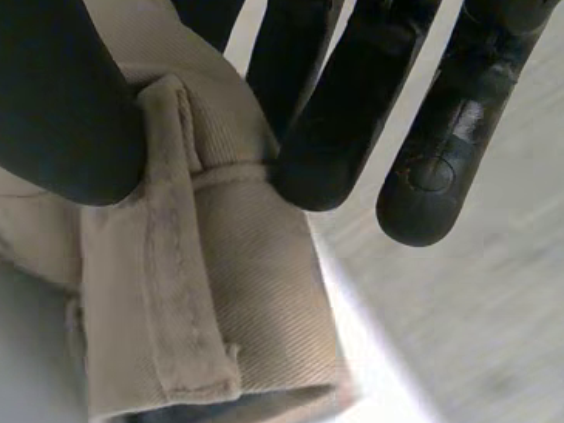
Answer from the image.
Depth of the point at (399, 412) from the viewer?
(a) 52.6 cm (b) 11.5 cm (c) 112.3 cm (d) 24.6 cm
a
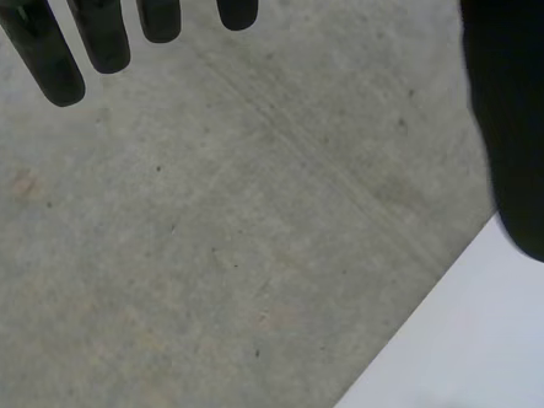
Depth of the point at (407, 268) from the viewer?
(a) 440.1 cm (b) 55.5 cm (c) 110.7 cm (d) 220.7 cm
b
